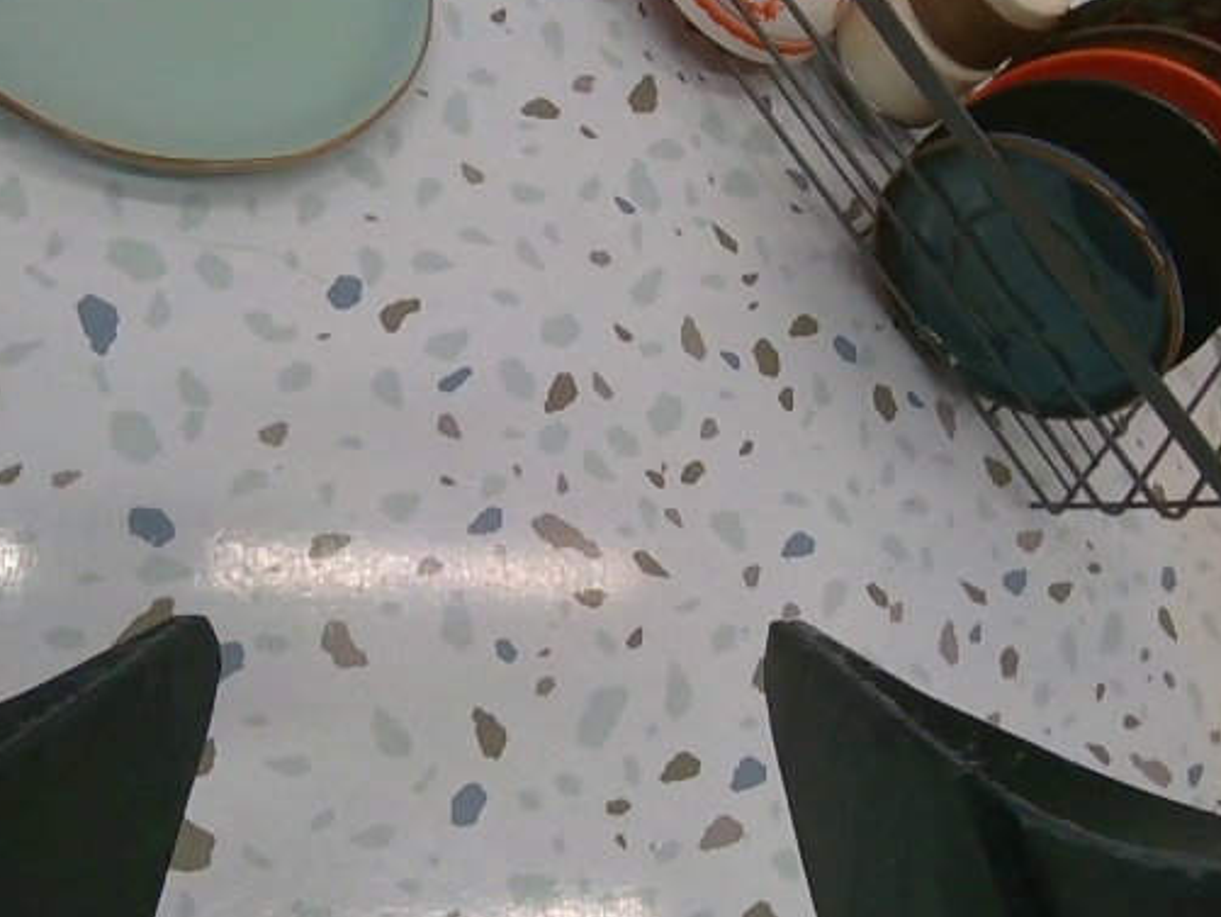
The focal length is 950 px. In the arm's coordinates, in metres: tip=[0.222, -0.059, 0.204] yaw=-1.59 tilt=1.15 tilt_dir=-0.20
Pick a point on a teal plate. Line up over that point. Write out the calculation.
Teal plate: at (176, 30)
Going straight down, the gripper lands at: (289, 692)
Offset right in the image ≈ -0.063 m
Offset up in the image ≈ 0.246 m
Image right, in the arm's axes = (cos(yaw), sin(yaw)) = (cos(-1.59), sin(-1.59)) = (-0.019, -1.000)
Image up, in the arm's axes = (-sin(yaw), cos(yaw)) = (1.000, -0.019)
Move = offset right * image right + offset up * image up = -0.063 * (-0.019, -1.000) + 0.246 * (1.000, -0.019) = (0.247, 0.058) m
Goal = tip + move = (0.222, -0.059) + (0.247, 0.058) = (0.469, -0.001) m
Distance to move = sqrt(0.247^2 + 0.058^2) = 0.254 m
Lined up before moving (within 0.02 m)? 0.254 >= 0.02, so no
